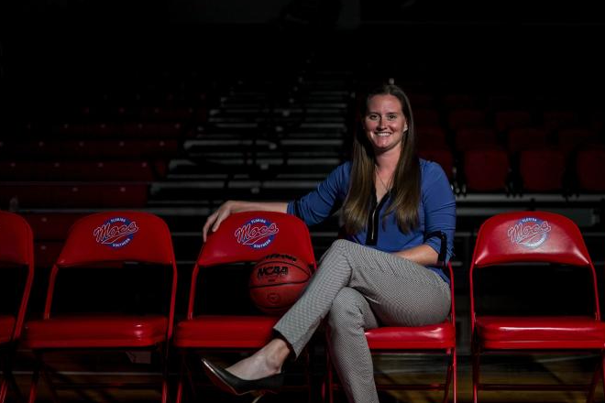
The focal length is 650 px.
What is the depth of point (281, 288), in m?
2.229
